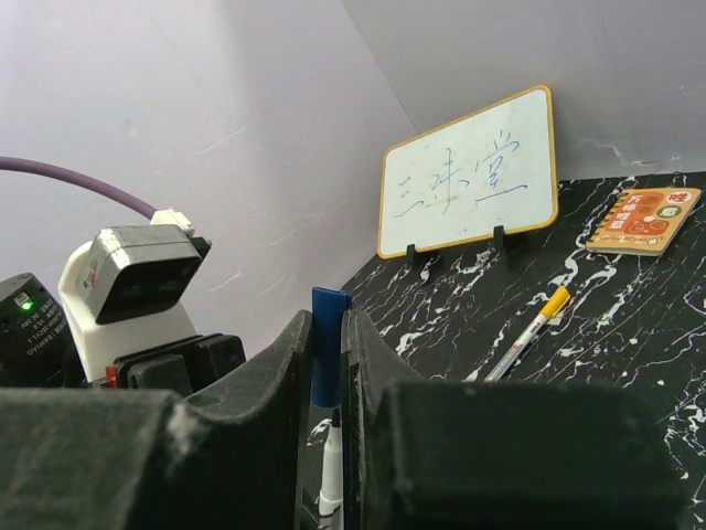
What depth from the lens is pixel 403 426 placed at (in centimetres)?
3.3

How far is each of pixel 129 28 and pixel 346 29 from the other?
0.36 metres

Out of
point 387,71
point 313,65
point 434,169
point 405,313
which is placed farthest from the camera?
point 387,71

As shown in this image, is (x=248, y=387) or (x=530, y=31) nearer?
(x=248, y=387)

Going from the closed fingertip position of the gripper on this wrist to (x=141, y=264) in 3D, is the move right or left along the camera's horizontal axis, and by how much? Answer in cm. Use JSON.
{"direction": "left", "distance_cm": 8.1}

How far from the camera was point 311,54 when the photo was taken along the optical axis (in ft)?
2.47

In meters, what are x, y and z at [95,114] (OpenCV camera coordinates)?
(-0.374, -0.224, 0.621)

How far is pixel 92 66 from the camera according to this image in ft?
2.01

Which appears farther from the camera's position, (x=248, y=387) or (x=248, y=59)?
(x=248, y=59)

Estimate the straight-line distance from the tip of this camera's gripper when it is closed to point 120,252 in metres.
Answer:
0.10

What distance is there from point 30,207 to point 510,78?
0.71m

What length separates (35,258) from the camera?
0.61 m

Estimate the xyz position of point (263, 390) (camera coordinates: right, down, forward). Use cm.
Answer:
(-1.6, 2.2, 7.8)

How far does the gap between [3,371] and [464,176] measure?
1.922ft

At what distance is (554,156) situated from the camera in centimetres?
55.7

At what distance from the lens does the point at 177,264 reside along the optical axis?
0.20m

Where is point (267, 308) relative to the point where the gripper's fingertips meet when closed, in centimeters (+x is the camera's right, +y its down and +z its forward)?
(-14.6, 5.4, 62.6)

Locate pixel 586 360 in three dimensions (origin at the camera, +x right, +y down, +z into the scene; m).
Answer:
(0.210, 0.082, 0.388)

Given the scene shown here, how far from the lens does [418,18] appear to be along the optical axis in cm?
67.9

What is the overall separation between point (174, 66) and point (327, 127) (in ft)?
0.86

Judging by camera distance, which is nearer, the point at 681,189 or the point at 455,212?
the point at 681,189

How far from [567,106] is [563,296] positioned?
298 millimetres

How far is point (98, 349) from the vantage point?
0.19 metres

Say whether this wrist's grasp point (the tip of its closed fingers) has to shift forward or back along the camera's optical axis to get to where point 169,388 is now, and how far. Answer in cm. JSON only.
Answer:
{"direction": "forward", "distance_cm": 4.0}

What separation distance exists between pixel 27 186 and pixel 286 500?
0.70m

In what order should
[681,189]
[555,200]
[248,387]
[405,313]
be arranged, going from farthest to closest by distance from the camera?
1. [405,313]
2. [555,200]
3. [681,189]
4. [248,387]

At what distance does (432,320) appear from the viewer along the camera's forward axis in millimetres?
566
